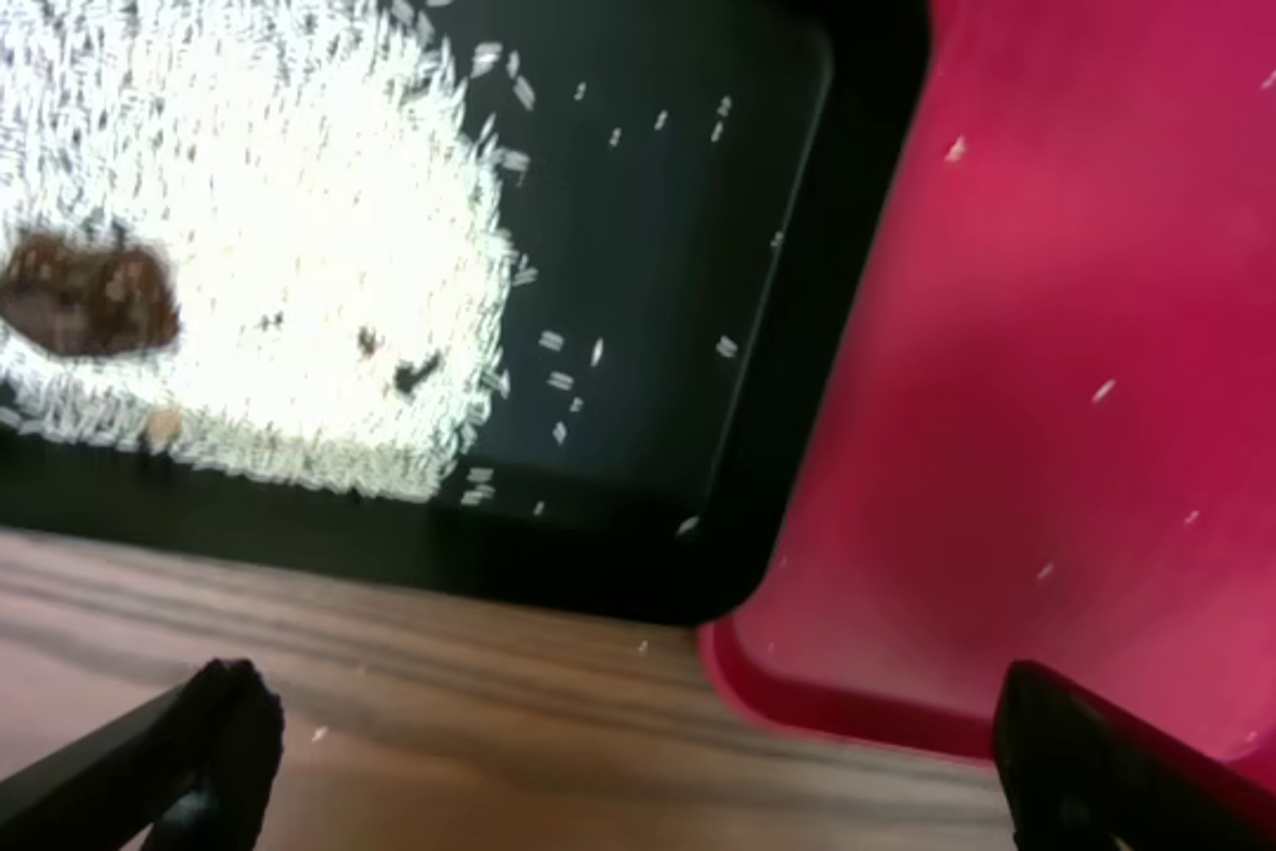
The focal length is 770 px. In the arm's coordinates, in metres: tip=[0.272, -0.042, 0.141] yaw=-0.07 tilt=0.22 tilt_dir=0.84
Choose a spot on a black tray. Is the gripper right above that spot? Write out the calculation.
Black tray: pixel (643, 221)
Going straight down, the gripper lands at: (570, 399)
Gap right in the image ~ 0.022 m
Gap up in the image ~ 0.054 m
Image right, in the arm's axes = (cos(yaw), sin(yaw)) = (cos(-0.07), sin(-0.07)) = (0.998, -0.070)
Image up, in the arm's axes = (-sin(yaw), cos(yaw)) = (0.070, 0.998)
Move = gap right * image right + gap up * image up = 0.022 * (0.998, -0.070) + 0.054 * (0.070, 0.998) = (0.026, 0.052) m
Goal = tip + move = (0.272, -0.042) + (0.026, 0.052) = (0.298, 0.010) m
Distance to move = sqrt(0.026**2 + 0.052**2) = 0.058 m
Lined up (within 0.02 m)? 0.058 >= 0.02, so no
